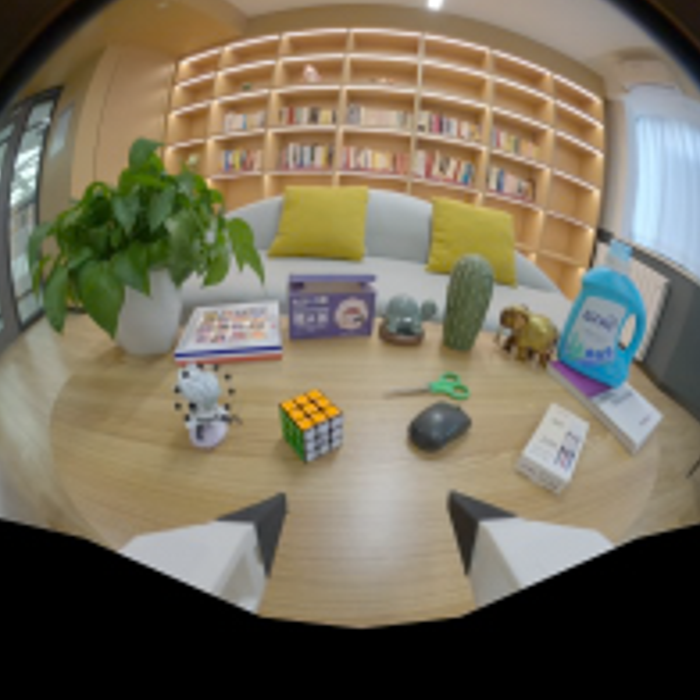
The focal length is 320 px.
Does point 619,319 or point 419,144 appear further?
point 419,144

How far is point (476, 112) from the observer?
1.803m

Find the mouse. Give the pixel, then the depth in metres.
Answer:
(437, 423), 0.362 metres

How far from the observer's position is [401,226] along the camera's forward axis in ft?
4.444

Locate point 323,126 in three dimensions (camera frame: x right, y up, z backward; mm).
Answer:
(-222, 1715, -1940)

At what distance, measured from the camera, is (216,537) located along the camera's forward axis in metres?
0.082

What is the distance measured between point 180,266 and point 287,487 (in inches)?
12.86

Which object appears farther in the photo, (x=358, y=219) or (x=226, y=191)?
(x=226, y=191)

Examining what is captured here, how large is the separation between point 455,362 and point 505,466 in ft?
0.789

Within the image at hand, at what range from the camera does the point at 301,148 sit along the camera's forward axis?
7.190ft

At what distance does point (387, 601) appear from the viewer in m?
0.199

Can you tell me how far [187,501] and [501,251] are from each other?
1371 mm

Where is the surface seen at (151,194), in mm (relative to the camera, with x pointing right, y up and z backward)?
(-293, 226, -344)

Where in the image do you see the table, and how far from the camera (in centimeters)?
[373, 501], 29.7 centimeters

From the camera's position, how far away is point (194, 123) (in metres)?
2.088

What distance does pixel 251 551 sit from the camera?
0.087 meters

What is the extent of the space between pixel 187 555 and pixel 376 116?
2.714 metres

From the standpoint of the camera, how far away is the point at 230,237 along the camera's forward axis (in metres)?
0.544

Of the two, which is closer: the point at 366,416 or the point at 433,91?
the point at 366,416
